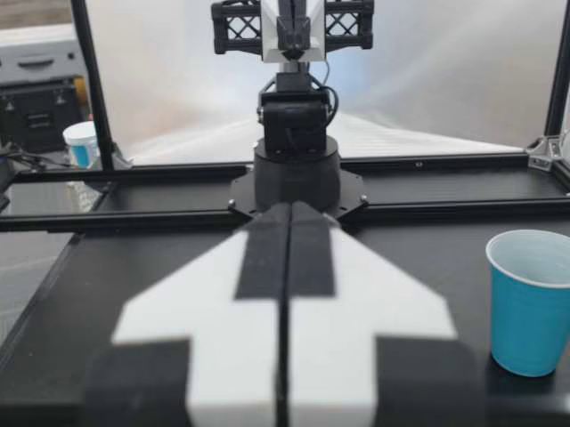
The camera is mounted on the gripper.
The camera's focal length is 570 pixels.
[request] Order the spot at pixel <541, 107> and the spot at pixel <544, 309> by distance to the camera: which is closest?
A) the spot at pixel <541, 107>
B) the spot at pixel <544, 309>
[reply] B)
[request] Compute the depth of the spot at pixel <420, 130> in camera coordinates.
A) 40 in
B) 24 in
C) 15 in
[reply] A)
[request] Of the spot at pixel <469, 164> and the spot at pixel <522, 297>, which sits deeper in the scene?
A) the spot at pixel <469, 164>
B) the spot at pixel <522, 297>
[reply] A)
